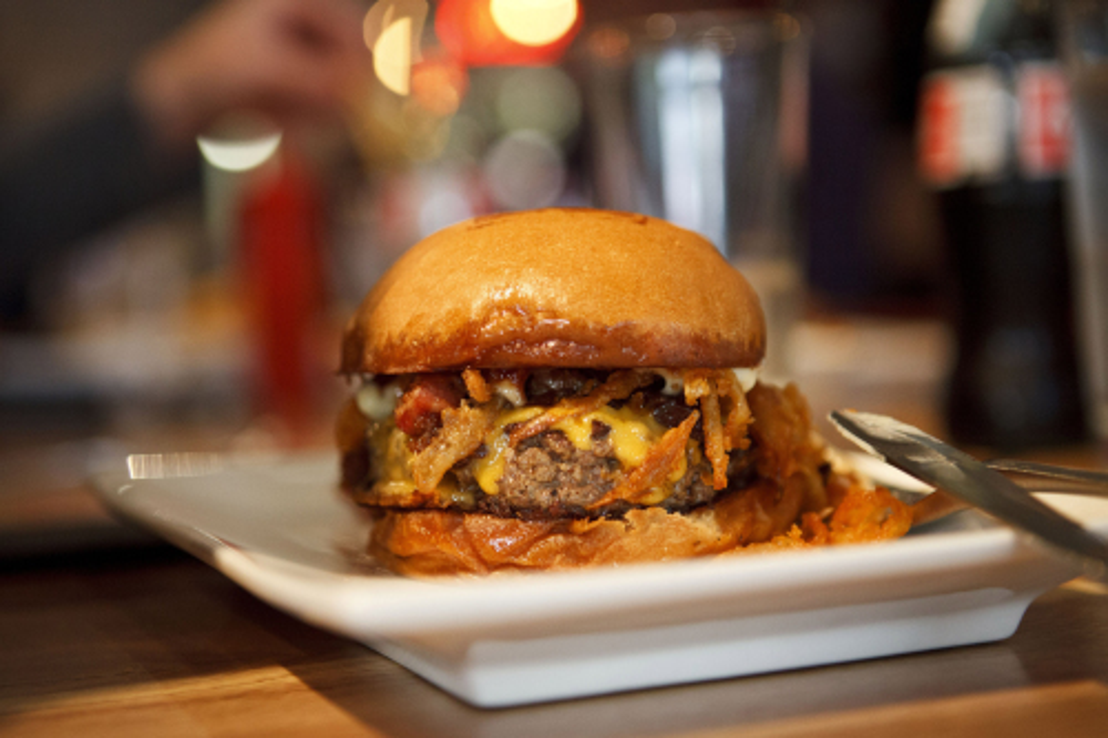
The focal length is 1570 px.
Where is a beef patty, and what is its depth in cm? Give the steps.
Location: (581, 479)
Opposite edges: (459, 482), (752, 475)
Size in pixels = sqrt((752 - 459)**2 + (482 - 475)**2) = 293 px
Real size ~ 7.4 cm
Depth = focal length * real size / size in pixels = 1570 * 7.4 / 293 = 39.7 cm
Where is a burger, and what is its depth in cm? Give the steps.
Location: (581, 404)
Opposite edges: (342, 360), (905, 510)
Size in pixels = sqrt((905 - 342)**2 + (510 - 360)**2) = 583 px
Real size ~ 14.8 cm
Depth = focal length * real size / size in pixels = 1570 * 14.8 / 583 = 39.9 cm
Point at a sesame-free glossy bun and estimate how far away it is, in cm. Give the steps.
Location: (559, 298)
Opposite edges: (355, 315), (754, 293)
Size in pixels = sqrt((754 - 355)**2 + (315 - 293)**2) = 400 px
Real size ~ 10.0 cm
Depth = focal length * real size / size in pixels = 1570 * 10.0 / 400 = 39.2 cm
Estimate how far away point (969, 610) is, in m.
0.34
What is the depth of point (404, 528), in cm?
40.5
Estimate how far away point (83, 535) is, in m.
0.47
